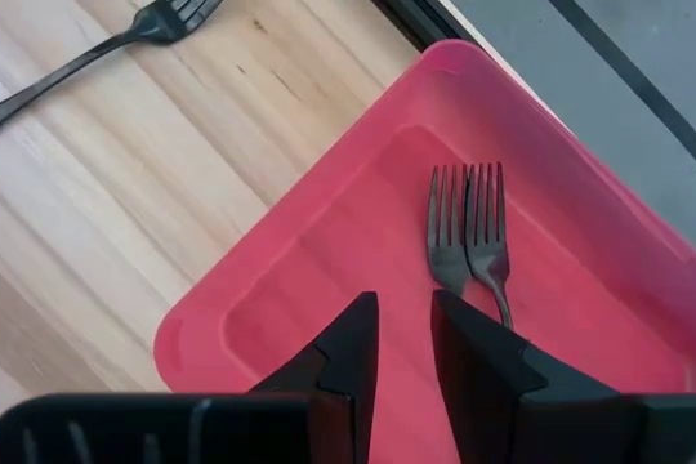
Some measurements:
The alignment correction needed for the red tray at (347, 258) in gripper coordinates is 2.3 cm to the left and 3.6 cm down.
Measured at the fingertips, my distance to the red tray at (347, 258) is 12.0 cm.
